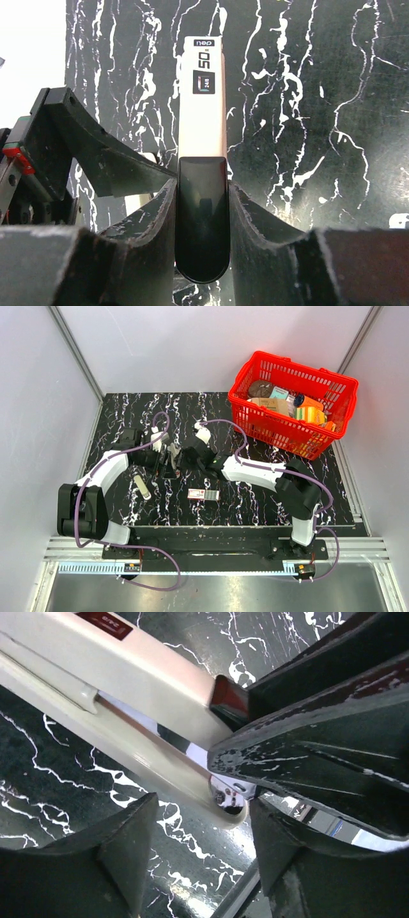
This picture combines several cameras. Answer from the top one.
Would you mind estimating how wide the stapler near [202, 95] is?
The stapler near [202, 95]: about 0.026 m.
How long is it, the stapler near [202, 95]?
Estimated 0.141 m.
